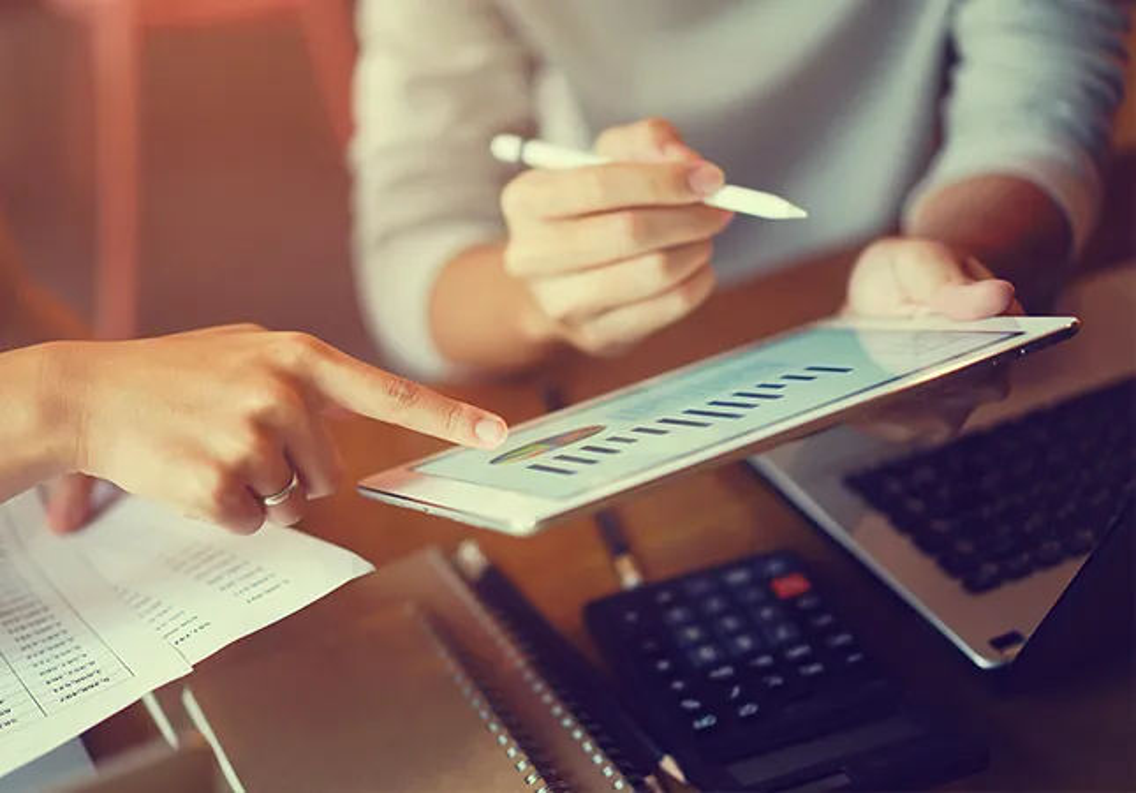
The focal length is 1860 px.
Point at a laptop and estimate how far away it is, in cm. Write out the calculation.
Pixel: (1003, 501)
Opposite edges: (883, 578), (1133, 409)
Size in the image = sqrt((1133 - 883)**2 + (578 - 409)**2) = 302 px
True size ~ 12.5 cm
Depth = focal length * true size / size in the image = 1860 * 12.5 / 302 = 77.0 cm
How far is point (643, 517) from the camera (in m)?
0.847
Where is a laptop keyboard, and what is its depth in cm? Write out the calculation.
Pixel: (1013, 489)
Opposite edges: (897, 527), (1133, 450)
Size in the image = sqrt((1133 - 897)**2 + (527 - 450)**2) = 248 px
True size ~ 10.4 cm
Depth = focal length * true size / size in the image = 1860 * 10.4 / 248 = 78.0 cm
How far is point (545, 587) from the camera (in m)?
0.804
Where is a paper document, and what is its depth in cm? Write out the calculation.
Pixel: (210, 575)
Opposite edges: (69, 540), (368, 571)
Size in the image = sqrt((368 - 69)**2 + (571 - 540)**2) = 301 px
True size ~ 11.5 cm
Depth = focal length * true size / size in the image = 1860 * 11.5 / 301 = 71.1 cm
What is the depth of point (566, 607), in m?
0.790
